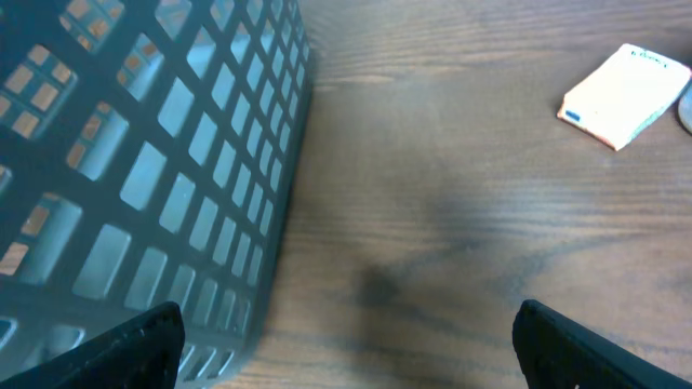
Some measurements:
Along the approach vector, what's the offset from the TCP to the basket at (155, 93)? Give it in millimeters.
70 millimeters.
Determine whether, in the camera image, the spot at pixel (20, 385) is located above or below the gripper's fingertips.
Below.
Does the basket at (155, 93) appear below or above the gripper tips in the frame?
Above.
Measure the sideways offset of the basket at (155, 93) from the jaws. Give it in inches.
3.0 inches left.
